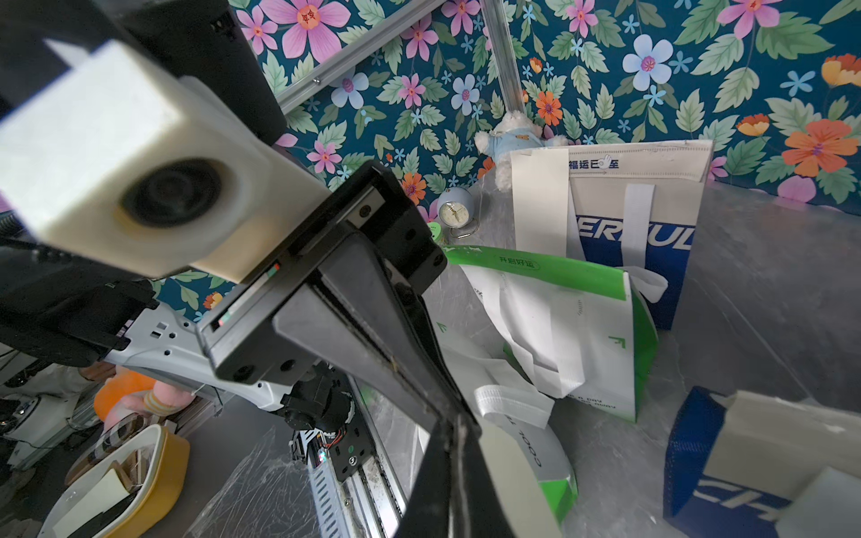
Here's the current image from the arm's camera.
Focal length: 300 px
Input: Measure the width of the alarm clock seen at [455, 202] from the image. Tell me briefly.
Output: Probably around 82 mm.
